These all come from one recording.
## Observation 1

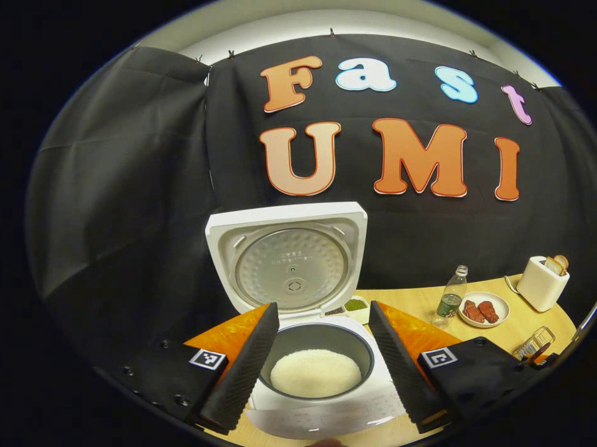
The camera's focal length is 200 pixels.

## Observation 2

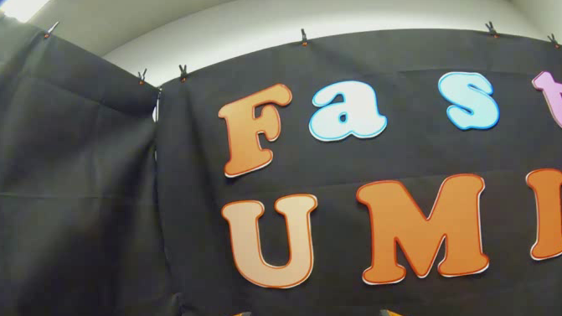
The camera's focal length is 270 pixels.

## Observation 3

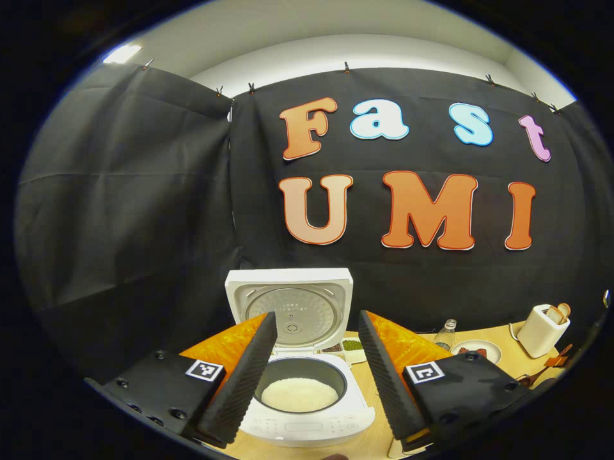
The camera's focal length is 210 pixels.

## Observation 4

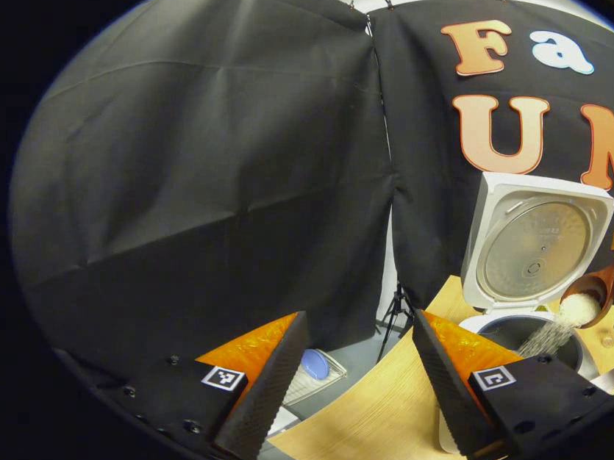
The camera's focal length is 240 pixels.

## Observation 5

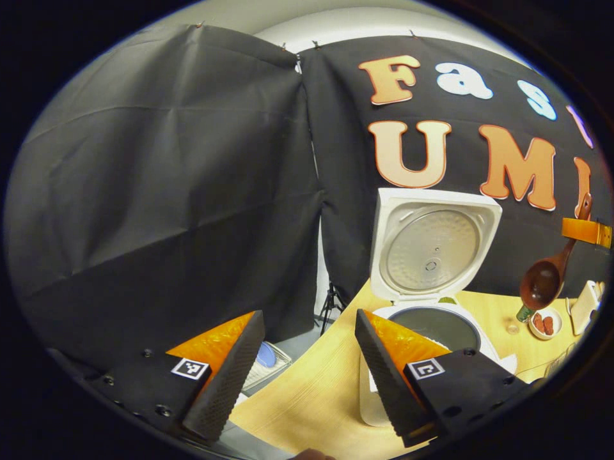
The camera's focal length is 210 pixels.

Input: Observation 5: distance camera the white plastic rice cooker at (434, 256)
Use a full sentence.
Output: The white plastic rice cooker at (434, 256) lies at roughly 31.4 cm from the camera.
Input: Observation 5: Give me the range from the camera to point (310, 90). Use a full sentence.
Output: The range from the camera to point (310, 90) is 82.2 cm.
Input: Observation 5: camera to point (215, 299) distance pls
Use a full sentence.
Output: Relative to the camera, point (215, 299) sits at a depth of 60.5 cm.
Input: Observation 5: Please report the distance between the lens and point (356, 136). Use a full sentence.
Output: Relative to the camera, point (356, 136) sits at a depth of 82.6 cm.
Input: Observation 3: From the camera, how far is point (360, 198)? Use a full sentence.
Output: Point (360, 198) has a depth from the camera of 71.1 cm.
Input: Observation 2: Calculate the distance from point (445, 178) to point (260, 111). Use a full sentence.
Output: Taking depth into account, point (445, 178) and point (260, 111) are 66.5 cm apart.
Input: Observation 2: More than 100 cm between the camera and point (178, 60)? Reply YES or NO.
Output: YES
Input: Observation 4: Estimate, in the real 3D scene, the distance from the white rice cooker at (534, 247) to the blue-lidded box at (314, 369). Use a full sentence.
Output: In the real scene, the white rice cooker at (534, 247) and the blue-lidded box at (314, 369) are separated by 107.9 cm, point to point.
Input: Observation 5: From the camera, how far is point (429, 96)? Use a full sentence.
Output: In camera coordinates, point (429, 96) has a depth of 51.6 cm.
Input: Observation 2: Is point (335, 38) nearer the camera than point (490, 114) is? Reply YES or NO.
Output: NO
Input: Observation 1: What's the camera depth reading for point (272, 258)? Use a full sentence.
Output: Point (272, 258) appears at a camera distance of 29.5 cm.
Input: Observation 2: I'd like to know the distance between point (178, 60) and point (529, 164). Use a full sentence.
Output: Point (178, 60) and point (529, 164) sit about 174.3 cm from each other.
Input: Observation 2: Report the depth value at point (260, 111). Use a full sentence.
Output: From where the picture was taken, point (260, 111) is about 97.0 cm away.
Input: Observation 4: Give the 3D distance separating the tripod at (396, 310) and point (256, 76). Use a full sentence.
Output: A straight line from the tripod at (396, 310) to point (256, 76) would be 130.3 cm long.
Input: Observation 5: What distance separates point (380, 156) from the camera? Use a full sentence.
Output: Seen from the camera, point (380, 156) lies at a depth of 76.3 cm.
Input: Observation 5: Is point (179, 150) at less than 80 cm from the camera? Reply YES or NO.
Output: YES
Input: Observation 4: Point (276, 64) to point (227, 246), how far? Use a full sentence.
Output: Point (276, 64) and point (227, 246) are 56.0 cm apart.
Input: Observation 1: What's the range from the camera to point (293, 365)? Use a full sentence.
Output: Point (293, 365) has a depth from the camera of 31.9 cm.
